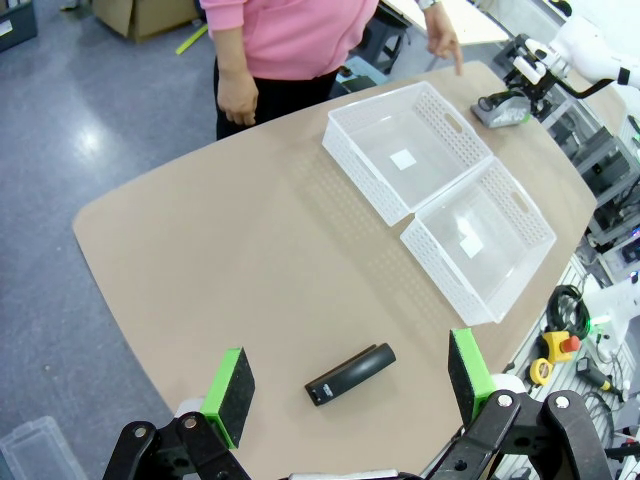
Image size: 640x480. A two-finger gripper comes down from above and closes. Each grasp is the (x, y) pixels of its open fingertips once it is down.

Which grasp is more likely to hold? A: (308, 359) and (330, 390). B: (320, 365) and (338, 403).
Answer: B

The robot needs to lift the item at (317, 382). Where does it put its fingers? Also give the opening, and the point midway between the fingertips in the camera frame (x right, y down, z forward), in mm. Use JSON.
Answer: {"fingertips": [[337, 357], [356, 391]], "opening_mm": 53, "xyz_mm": [35, 172, 461]}

